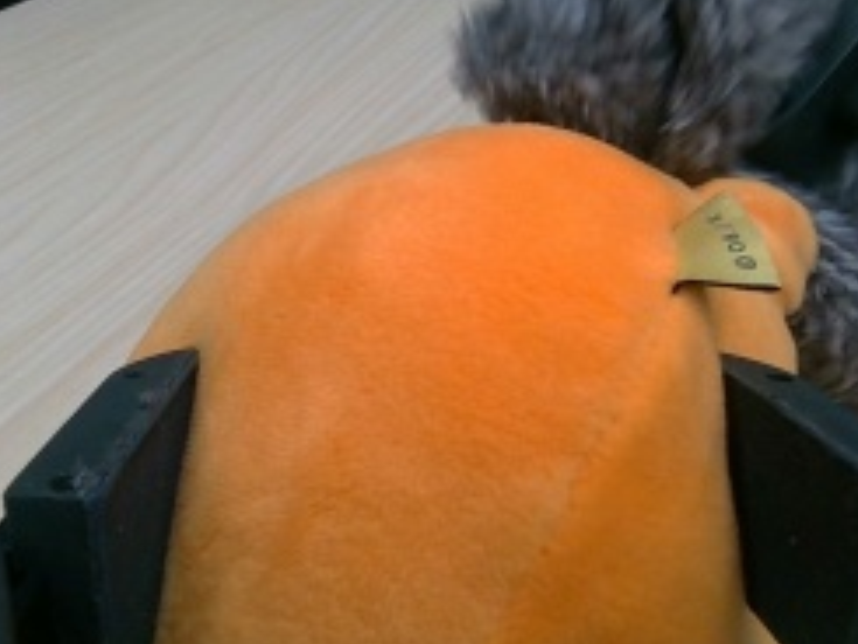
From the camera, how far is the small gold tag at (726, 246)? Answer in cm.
9 cm.
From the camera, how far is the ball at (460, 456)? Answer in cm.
8 cm.
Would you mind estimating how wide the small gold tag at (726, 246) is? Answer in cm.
1 cm.
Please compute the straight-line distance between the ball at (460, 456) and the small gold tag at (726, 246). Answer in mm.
41 mm.
